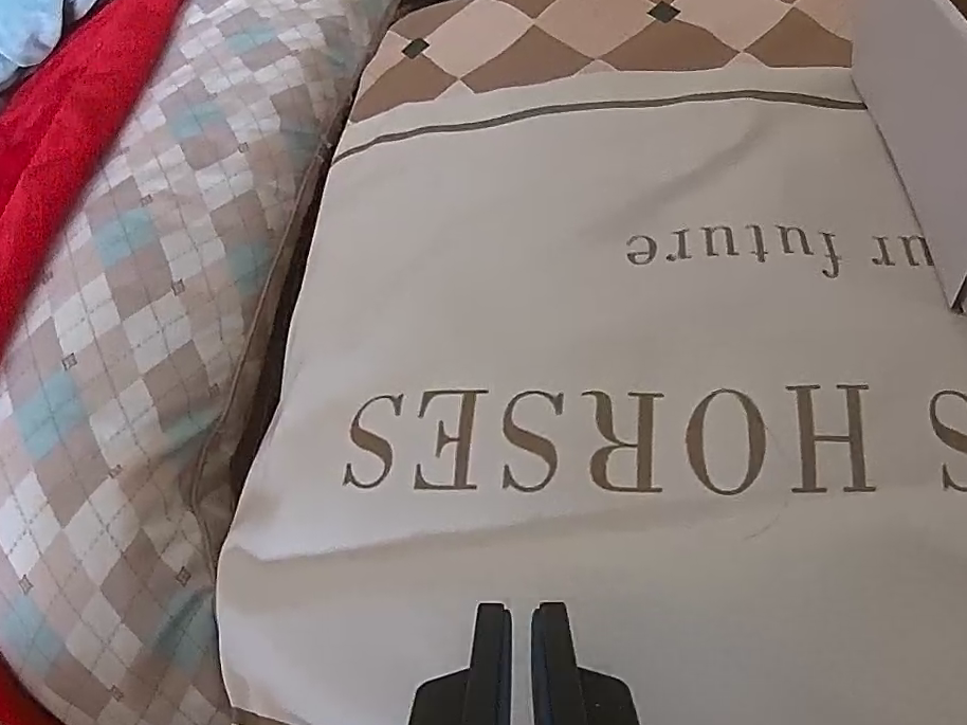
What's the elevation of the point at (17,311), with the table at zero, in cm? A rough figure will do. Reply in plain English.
Measured up from the table, the point at (17,311) is at 4 cm.
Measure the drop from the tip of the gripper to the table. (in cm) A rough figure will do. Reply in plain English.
The tool tip's height over the table is 2 cm.
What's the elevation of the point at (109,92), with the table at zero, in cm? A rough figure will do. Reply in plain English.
Relative to the table, the height of the point at (109,92) is 4 cm.
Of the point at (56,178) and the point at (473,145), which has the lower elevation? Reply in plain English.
Of the point at (56,178) and the point at (473,145), the point at (473,145) is lower.
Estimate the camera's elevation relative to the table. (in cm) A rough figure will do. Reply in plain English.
The lens's height over the table is 15 cm.
